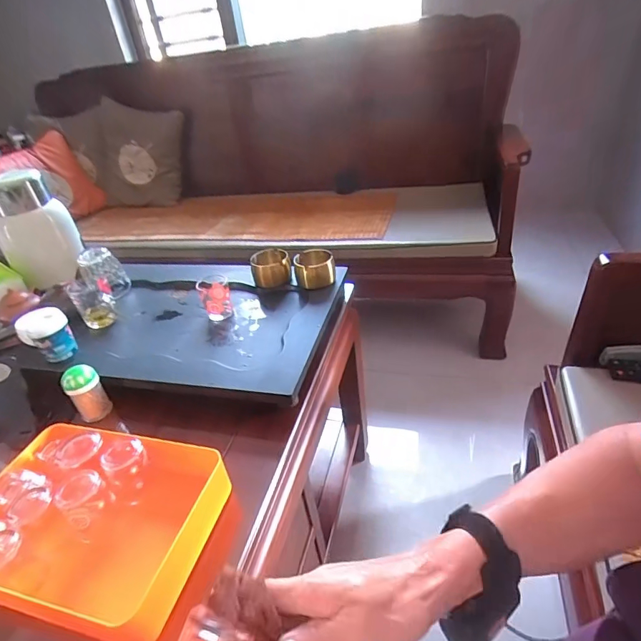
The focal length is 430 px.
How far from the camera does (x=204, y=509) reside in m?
0.491

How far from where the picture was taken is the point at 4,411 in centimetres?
60.2

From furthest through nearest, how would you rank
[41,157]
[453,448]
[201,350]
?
[41,157], [453,448], [201,350]

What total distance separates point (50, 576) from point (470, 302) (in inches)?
53.46

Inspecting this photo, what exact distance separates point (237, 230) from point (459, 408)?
1.007 metres

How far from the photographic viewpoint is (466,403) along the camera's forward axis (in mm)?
1423

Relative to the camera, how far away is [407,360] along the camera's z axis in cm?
146.2

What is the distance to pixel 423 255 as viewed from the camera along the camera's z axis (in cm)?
127.6

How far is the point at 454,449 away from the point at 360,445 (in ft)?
0.820

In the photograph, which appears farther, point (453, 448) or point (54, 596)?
point (453, 448)

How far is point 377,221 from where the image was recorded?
1.430 metres

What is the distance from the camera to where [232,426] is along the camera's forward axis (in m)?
0.658

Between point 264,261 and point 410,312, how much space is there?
804 mm

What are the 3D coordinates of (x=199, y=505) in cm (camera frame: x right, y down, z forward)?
(-13.9, 21.3, 49.0)

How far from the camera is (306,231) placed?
1440 millimetres

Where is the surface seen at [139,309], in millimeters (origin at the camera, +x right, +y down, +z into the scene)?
(-370, -23, 871)

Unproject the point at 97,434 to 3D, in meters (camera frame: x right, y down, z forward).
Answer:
(-0.282, 0.145, 0.538)

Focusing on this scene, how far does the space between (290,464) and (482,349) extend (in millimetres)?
920

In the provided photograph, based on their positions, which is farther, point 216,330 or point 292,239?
point 292,239

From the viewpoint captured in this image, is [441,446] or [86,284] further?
[441,446]

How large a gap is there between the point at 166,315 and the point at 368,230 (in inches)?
32.10

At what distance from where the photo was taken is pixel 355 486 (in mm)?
1076

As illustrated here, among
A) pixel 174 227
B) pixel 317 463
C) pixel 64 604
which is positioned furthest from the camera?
pixel 174 227
